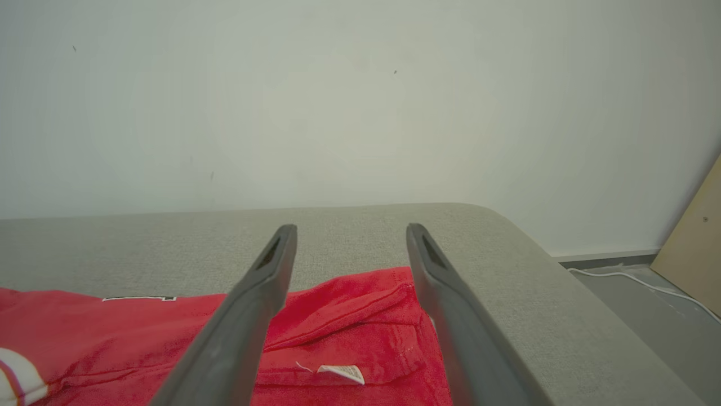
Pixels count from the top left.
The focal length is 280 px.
Tell me the distance from the viewpoint to the point located at [341, 371]. Tell me briefly.

About 7.1 in from the camera.

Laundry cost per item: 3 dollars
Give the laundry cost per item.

The laundry cost is 3 dollars per item.

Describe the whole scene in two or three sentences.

A red garment or cloth lies on a grey surface between and around two dark gripper fingers. Behind the surface is a plain pale wall with a few small marks. On the right, a white cable runs along the grey floor near a tan panel.

What's the as-the-crow-flies distance from the point located at [341, 371] to the red cloth located at [349, 316]? Tell me briefly.

The distance is about 1.6 in.

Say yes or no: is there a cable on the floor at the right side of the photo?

Yes, a white one.

Point [128, 201] is how far from the camera? Tell me briefly.

I'd say 22.2 in.

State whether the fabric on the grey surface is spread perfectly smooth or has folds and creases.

The fabric has folds and creases.

